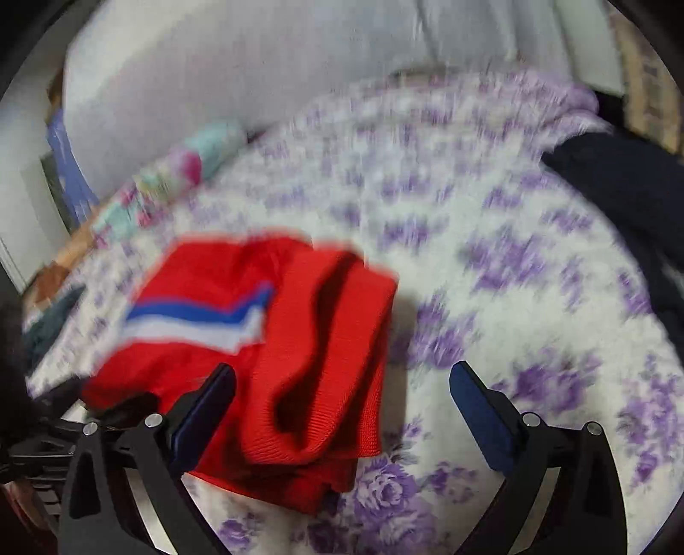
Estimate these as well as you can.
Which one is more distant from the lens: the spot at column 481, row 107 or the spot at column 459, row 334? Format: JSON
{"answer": "spot at column 481, row 107"}

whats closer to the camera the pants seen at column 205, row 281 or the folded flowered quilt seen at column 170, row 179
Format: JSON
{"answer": "pants"}

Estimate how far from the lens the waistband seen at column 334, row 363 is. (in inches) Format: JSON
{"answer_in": 4.1}

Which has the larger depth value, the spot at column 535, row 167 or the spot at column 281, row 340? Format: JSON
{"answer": "spot at column 535, row 167"}

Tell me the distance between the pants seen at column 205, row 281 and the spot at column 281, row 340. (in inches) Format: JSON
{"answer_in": 3.9}

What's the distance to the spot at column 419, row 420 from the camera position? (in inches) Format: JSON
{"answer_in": 4.2}

